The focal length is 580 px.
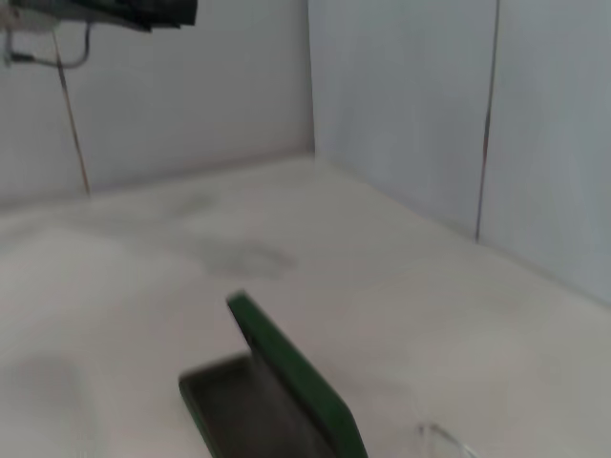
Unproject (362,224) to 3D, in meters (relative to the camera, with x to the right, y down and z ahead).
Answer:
(0.063, -0.007, 0.722)

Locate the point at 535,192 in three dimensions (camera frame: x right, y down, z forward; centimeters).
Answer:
(22.6, -3.9, 59.0)

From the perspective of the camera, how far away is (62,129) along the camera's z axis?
2.741ft

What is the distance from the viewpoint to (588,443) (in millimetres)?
406

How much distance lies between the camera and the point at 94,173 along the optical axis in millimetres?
878

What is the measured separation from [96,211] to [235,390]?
1.422 feet

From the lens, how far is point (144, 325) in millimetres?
543

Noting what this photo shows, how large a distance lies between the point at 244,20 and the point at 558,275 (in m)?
0.594

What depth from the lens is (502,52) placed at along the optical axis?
578 millimetres

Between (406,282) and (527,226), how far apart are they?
143 mm

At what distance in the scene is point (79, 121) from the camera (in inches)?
33.16

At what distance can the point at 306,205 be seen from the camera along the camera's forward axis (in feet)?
2.554

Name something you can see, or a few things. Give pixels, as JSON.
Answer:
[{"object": "green glasses case", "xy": [286, 382]}, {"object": "clear glasses", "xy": [439, 439]}]

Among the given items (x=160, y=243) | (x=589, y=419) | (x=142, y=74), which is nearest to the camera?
(x=589, y=419)

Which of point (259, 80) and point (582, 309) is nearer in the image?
point (582, 309)

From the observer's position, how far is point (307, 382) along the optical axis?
1.209 feet

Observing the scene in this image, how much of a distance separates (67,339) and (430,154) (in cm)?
46.1

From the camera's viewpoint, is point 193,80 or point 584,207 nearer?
point 584,207
